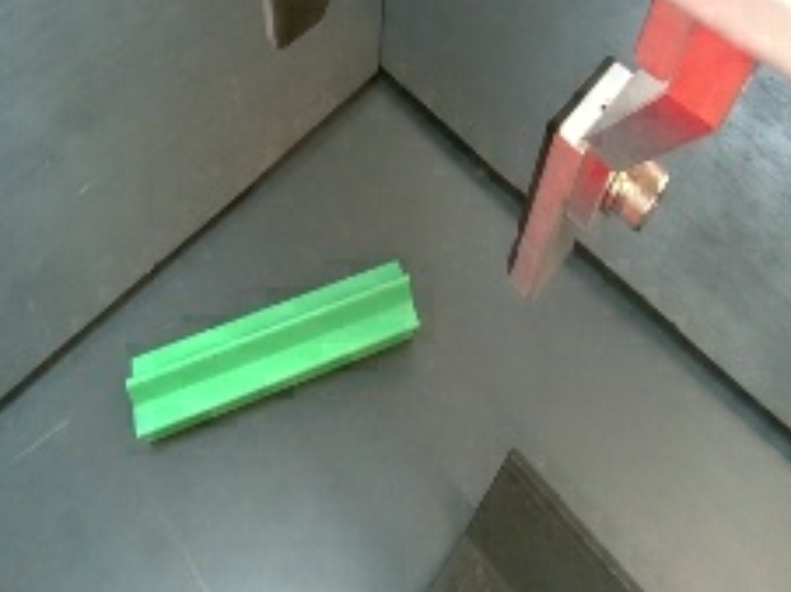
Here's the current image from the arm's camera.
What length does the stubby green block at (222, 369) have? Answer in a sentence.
Lengthwise, the stubby green block at (222, 369) comes in at around 15.0 cm.
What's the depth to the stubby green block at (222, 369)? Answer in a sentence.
The distance from the camera to the stubby green block at (222, 369) is 28.2 cm.
